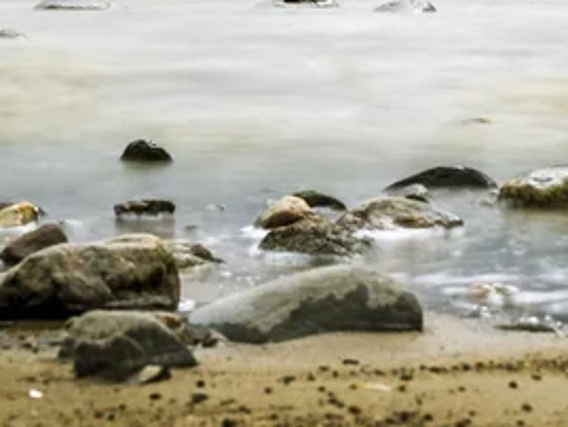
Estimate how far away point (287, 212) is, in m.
8.750
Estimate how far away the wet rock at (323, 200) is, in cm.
985.9
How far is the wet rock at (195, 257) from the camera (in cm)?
791.8
